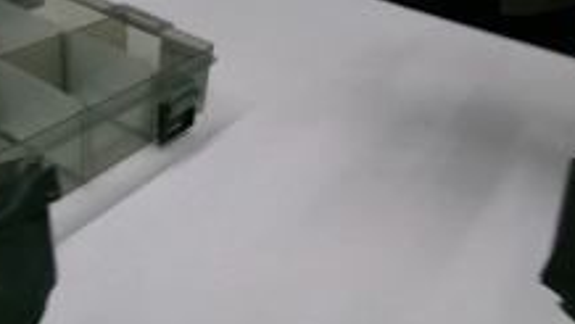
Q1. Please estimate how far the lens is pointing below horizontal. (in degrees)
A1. roughly 34 deg

